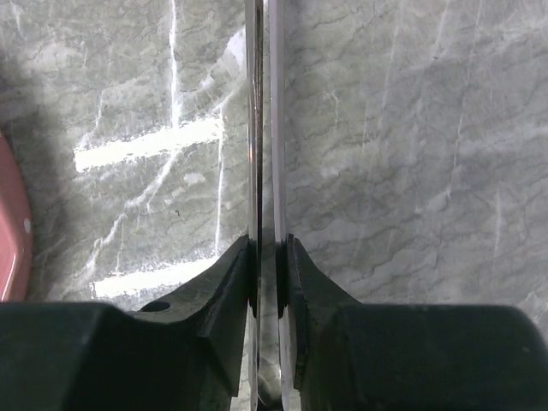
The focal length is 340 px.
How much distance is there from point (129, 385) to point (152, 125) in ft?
0.395

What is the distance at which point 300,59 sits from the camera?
0.134m

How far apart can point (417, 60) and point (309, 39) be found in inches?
1.72

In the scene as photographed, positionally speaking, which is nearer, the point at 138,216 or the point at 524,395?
the point at 524,395

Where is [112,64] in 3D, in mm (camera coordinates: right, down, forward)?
(-69, -57, 137)

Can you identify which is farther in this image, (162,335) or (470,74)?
(470,74)

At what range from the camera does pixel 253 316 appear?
0.508 ft

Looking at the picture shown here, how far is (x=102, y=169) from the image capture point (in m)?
0.147

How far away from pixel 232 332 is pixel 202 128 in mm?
85

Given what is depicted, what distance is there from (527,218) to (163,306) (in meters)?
0.152

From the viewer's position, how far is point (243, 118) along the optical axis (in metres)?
0.140

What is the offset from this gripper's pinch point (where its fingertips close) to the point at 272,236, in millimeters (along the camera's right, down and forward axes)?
(2, -4, 3)

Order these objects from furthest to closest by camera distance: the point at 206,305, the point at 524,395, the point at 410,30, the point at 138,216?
1. the point at 138,216
2. the point at 410,30
3. the point at 206,305
4. the point at 524,395

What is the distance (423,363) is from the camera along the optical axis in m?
0.030

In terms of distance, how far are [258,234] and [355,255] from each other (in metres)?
0.045

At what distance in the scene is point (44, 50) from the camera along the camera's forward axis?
13.7cm

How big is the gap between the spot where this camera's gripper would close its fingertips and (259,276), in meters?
0.015

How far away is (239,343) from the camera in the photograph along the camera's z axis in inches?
4.30

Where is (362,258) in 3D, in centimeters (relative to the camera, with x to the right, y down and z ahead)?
(3.7, 2.5, 15.2)

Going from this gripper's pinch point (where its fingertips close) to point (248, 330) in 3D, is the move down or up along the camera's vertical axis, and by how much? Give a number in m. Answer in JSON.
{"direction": "down", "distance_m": 0.042}

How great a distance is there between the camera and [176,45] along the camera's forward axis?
0.135 metres

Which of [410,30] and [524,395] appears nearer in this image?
[524,395]

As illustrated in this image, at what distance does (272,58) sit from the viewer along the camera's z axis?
0.439ft

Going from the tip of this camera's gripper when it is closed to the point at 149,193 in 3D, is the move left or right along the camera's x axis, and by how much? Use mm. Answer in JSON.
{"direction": "left", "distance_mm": 52}

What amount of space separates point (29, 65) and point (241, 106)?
8.9 cm

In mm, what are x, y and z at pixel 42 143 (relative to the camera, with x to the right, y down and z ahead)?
(-103, -26, 145)

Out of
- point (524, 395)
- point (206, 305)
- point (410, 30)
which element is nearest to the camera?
point (524, 395)
